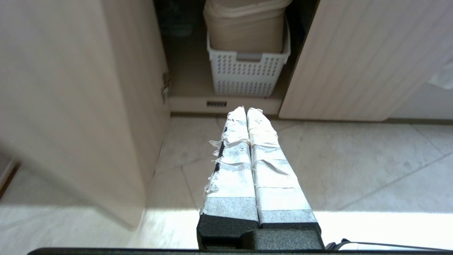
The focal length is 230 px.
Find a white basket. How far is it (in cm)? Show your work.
Position in the image: (242, 77)
Edges: (211, 69), (287, 58)
Size in the image = √((287 − 211)² + (69 − 58)²) = 77 px
True size ≈ 25.0 cm
Distance from the camera = focal length × true size / size in the image = 230 × 25.0 / 77 = 74.7 cm
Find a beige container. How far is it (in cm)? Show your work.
Position in the image: (244, 21)
Edges: (207, 26), (283, 26)
Size in the image = 283 − 207 = 76 px
True size ≈ 23.4 cm
Distance from the camera = focal length × true size / size in the image = 230 × 23.4 / 76 = 70.8 cm
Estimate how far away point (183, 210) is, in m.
0.721
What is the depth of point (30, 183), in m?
0.737
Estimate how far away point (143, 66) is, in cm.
58.5
